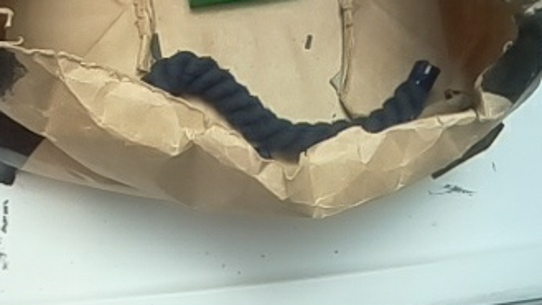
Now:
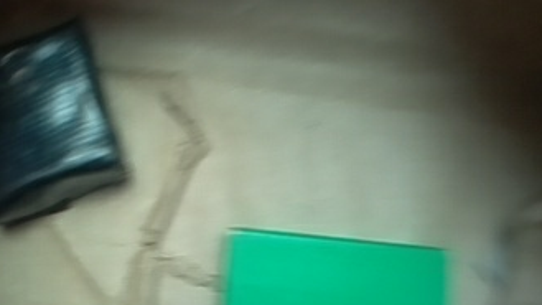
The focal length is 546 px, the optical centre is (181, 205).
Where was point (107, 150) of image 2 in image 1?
out of view
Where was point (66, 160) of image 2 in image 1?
out of view
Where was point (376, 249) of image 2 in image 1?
out of view
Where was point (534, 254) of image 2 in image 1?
out of view
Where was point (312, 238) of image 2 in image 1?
out of view
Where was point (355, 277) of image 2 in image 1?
out of view
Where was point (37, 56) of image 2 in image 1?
out of view
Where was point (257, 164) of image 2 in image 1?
out of view
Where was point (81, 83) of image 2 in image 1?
out of view
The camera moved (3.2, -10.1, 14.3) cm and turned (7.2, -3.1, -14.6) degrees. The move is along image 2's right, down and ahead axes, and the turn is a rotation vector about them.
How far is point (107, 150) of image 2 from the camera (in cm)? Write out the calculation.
Same point in image 1: out of view, so can't triangulate
Estimated depth: about 15.0 cm
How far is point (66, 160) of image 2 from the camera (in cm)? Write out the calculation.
Same point in image 1: out of view, so can't triangulate
Estimated depth: about 14.9 cm
